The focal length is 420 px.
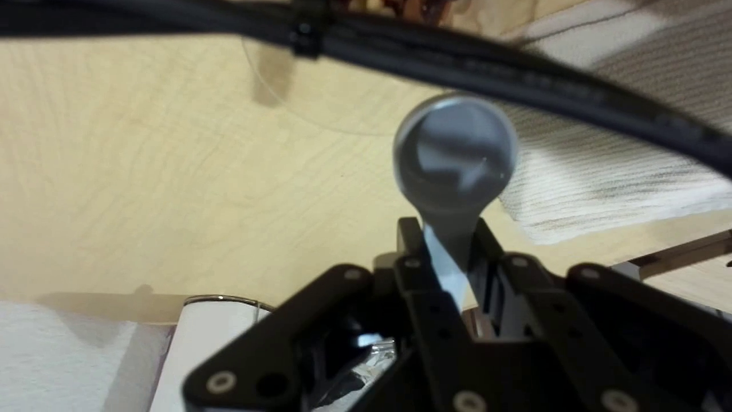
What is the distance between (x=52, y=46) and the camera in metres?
0.242

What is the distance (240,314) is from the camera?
0.622 meters

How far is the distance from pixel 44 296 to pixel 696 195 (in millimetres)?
861

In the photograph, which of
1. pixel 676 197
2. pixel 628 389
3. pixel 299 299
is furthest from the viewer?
pixel 676 197

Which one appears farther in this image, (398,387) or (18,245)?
(18,245)

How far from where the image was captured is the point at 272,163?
1.062ft

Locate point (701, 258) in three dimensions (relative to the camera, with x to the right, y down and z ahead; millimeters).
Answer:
(387, 60, 483)

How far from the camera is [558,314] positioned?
96 millimetres

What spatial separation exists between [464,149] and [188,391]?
115 millimetres

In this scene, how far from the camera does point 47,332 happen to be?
0.746m

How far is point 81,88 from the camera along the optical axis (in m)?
0.269

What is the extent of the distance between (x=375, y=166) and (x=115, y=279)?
46.6cm

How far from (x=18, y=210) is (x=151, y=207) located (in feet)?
0.480

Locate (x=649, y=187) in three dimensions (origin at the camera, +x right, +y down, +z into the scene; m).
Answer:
(0.199, -0.013, 0.294)

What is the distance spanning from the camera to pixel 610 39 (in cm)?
19.3

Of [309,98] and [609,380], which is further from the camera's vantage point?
[309,98]

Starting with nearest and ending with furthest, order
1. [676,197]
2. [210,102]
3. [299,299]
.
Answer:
1. [299,299]
2. [210,102]
3. [676,197]

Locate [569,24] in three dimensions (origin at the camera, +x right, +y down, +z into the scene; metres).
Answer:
(0.095, -0.085, 0.196)

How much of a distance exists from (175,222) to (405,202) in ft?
0.766

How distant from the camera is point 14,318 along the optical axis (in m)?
0.727

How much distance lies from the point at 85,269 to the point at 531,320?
620mm

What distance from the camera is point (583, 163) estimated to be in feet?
0.919

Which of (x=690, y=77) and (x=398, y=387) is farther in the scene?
(x=690, y=77)
